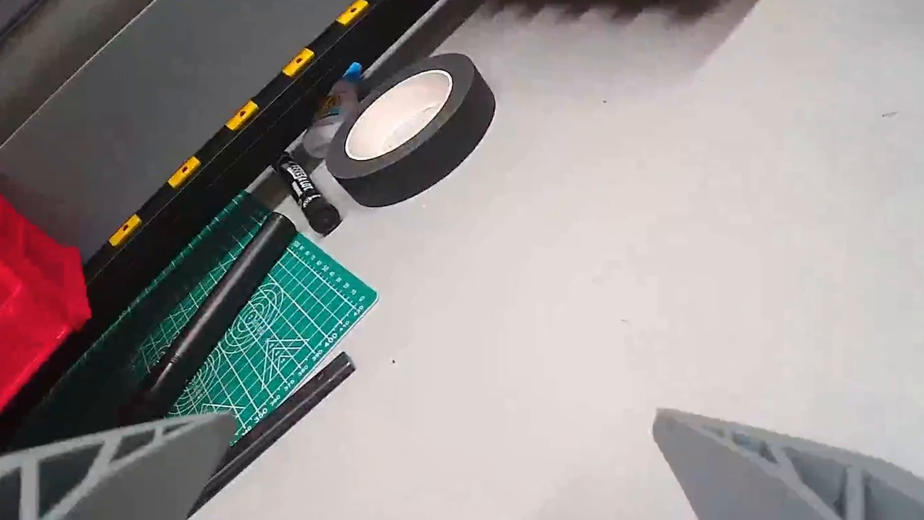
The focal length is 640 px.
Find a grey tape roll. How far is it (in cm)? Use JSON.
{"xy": [420, 124], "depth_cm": 38.8}
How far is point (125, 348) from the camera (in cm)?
45.1
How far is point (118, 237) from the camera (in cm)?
48.3
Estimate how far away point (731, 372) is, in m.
0.20
